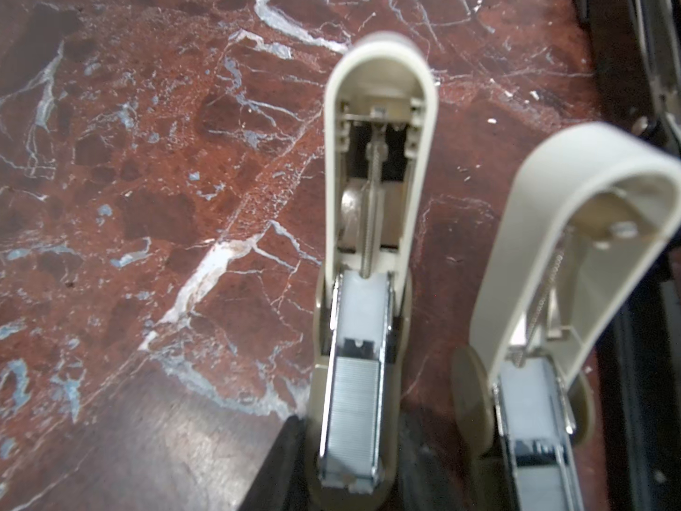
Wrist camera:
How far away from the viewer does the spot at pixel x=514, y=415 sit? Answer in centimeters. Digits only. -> 8.1
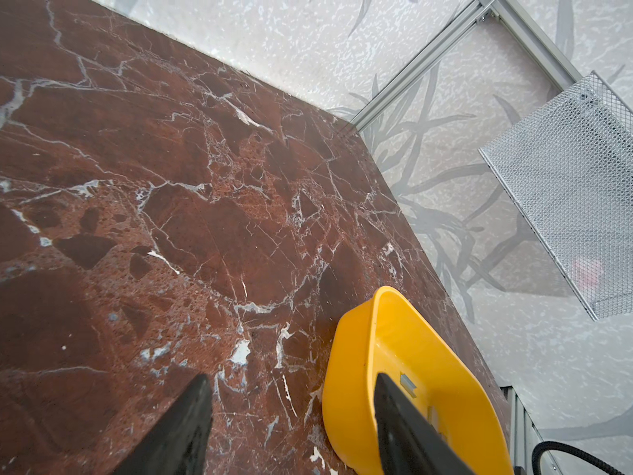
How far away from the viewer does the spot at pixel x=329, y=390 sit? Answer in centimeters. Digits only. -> 23.9
